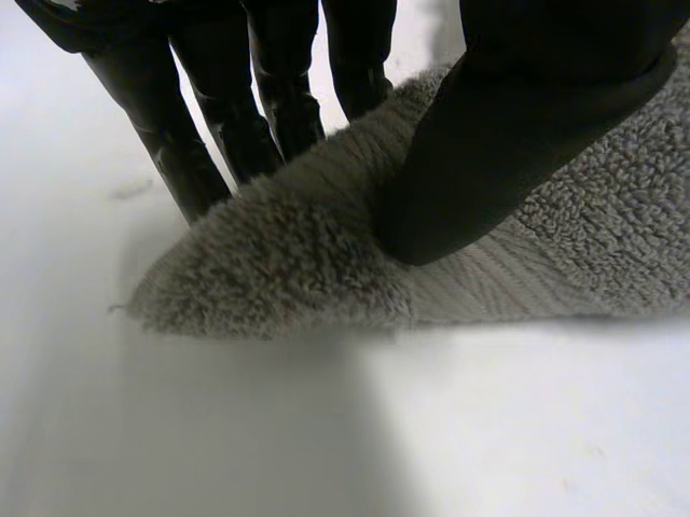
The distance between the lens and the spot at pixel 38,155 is 206 mm.
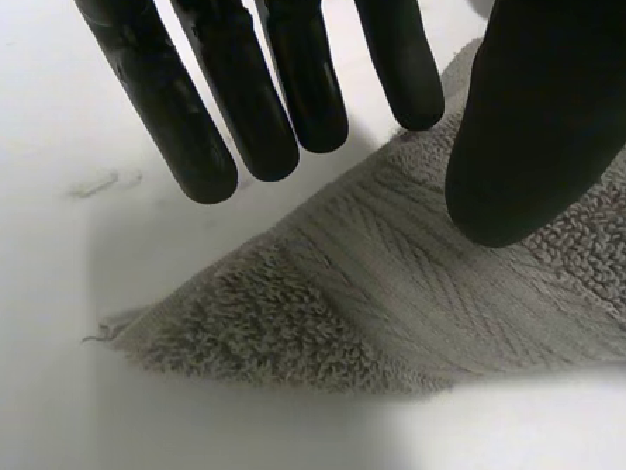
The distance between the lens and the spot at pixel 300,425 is 136 mm.
